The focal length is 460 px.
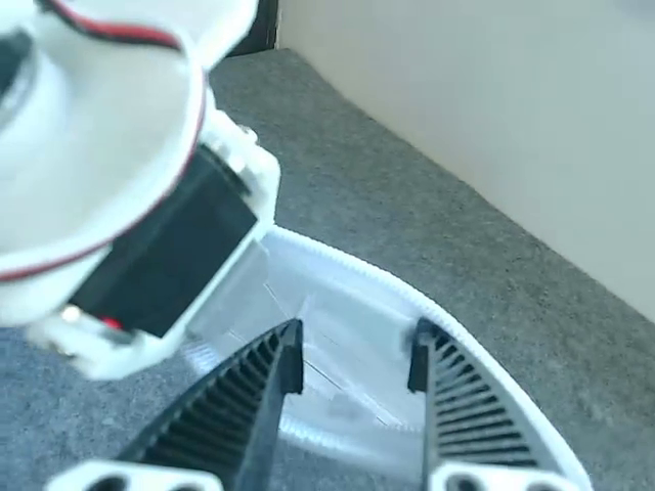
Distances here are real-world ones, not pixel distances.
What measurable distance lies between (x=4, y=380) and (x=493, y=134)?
0.444m

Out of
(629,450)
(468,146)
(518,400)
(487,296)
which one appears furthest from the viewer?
(468,146)

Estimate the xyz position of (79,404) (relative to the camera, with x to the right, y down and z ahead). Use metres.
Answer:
(-0.154, 0.094, 0.273)

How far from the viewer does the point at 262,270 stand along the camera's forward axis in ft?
0.649

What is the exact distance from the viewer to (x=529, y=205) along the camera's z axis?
461 millimetres

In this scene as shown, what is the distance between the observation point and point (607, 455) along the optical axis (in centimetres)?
31.3

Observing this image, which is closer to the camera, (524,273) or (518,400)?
(518,400)

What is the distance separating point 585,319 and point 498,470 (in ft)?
1.216

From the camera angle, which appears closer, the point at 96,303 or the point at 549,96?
the point at 96,303

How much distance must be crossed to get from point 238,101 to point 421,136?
214 mm

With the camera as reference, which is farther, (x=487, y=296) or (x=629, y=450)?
(x=487, y=296)

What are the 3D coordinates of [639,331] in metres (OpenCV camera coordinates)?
(0.256, 0.074, 0.396)

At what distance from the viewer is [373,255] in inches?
15.64

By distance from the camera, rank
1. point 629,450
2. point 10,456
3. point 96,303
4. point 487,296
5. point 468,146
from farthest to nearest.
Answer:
point 468,146
point 487,296
point 629,450
point 10,456
point 96,303

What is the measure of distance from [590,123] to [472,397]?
370mm

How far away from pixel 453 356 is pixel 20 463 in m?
0.259

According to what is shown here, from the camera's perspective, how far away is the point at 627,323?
40.0 centimetres

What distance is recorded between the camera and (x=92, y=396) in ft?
0.911

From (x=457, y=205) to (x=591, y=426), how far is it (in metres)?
0.231

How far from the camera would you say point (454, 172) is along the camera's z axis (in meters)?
0.513

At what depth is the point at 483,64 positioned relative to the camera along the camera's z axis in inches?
17.38

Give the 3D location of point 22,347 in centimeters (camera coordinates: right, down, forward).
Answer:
(-20.1, 6.4, 29.1)

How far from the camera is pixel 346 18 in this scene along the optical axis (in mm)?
555
